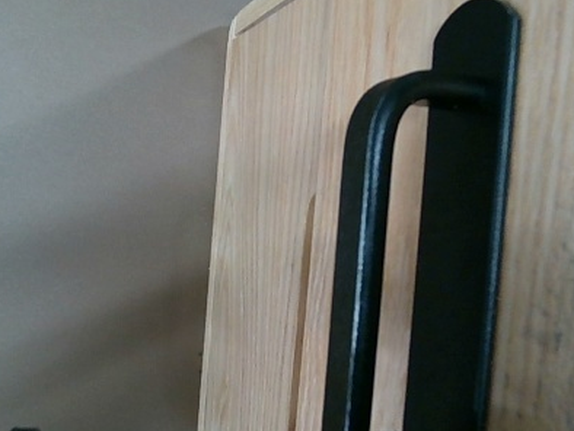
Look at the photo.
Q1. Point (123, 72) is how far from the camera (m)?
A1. Around 0.354 m.

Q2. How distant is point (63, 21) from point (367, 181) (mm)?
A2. Roughly 280 mm in a straight line.

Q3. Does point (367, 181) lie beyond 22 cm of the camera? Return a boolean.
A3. false

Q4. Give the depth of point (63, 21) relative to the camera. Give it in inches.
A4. Somewhere near 13.3 in.

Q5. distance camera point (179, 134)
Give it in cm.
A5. It's 37.3 cm away.

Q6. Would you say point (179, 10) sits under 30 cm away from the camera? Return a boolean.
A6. false

